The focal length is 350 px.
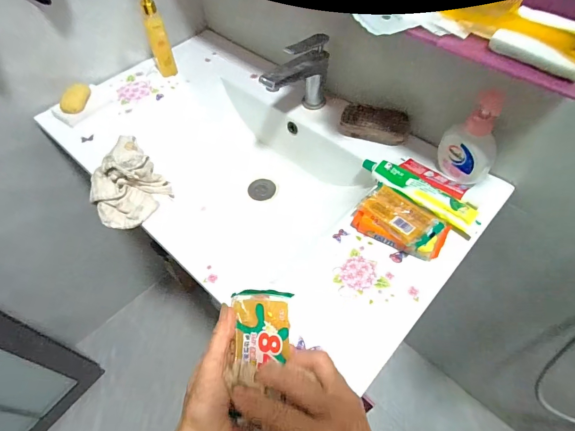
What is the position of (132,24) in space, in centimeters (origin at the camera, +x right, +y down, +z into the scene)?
(-34.1, -41.9, 78.2)

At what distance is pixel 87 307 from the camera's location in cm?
120.9

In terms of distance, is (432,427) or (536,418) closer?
(536,418)

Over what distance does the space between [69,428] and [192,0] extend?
4.196ft

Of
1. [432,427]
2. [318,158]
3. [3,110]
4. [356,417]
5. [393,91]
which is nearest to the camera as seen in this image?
[356,417]

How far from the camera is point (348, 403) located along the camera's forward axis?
277 mm

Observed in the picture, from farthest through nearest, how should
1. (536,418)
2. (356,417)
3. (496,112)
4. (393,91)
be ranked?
1. (536,418)
2. (393,91)
3. (496,112)
4. (356,417)

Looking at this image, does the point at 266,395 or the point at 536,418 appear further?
the point at 536,418

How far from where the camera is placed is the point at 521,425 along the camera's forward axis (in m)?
0.990

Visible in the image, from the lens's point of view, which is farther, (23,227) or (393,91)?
(23,227)

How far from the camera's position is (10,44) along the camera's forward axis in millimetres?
651

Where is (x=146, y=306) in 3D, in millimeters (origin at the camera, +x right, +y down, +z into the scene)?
(-519, 334, 1297)

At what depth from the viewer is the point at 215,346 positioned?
306mm

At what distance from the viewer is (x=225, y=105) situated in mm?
809

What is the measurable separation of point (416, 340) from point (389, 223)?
79.2 centimetres

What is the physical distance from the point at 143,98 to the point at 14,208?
0.517 metres

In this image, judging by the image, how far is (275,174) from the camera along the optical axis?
2.601 feet

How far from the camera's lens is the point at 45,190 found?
99.4 centimetres

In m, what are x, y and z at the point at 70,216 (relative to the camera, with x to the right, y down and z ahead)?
(-0.664, 0.002, 1.083)

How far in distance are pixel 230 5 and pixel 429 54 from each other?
577 mm

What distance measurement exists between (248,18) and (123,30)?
32.9cm

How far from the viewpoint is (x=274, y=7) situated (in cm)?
96.2

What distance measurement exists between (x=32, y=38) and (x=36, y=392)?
3.251ft
